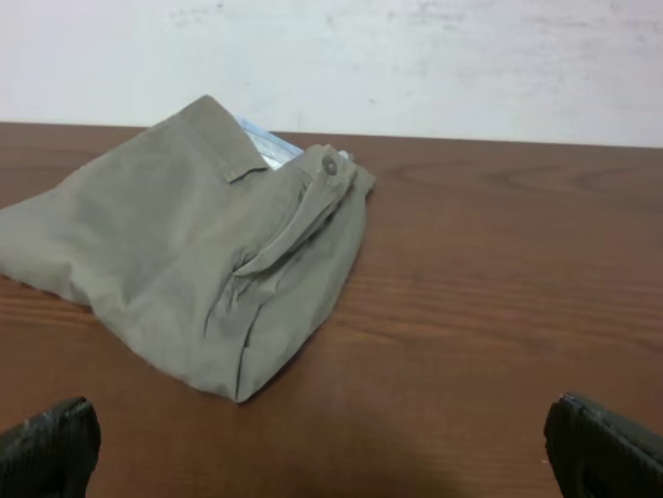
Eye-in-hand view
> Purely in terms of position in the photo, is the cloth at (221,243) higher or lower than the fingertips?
Higher.
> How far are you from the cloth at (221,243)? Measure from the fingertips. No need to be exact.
0.24 m.
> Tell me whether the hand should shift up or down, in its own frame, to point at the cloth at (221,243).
Down.
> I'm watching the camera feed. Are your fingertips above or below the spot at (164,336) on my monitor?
Below.
